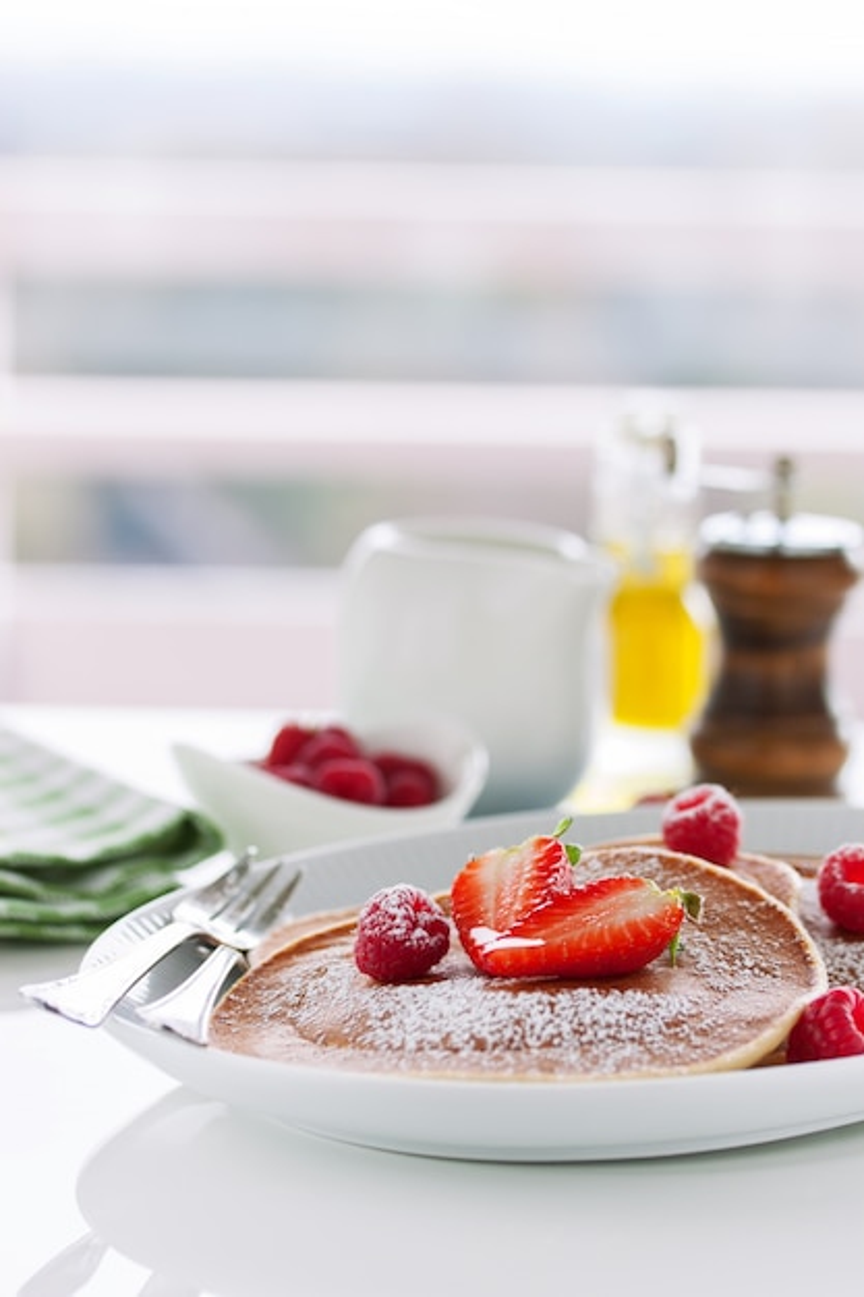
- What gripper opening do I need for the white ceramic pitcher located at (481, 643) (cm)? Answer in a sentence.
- The white ceramic pitcher located at (481, 643) is roughly 8.1 cm across.
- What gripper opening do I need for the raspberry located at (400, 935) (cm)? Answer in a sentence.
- The raspberry located at (400, 935) is roughly 1.9 cm across.
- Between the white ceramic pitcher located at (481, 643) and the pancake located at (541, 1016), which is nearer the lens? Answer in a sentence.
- Of the pancake located at (541, 1016) and the white ceramic pitcher located at (481, 643), the lower depth value goes to the pancake.
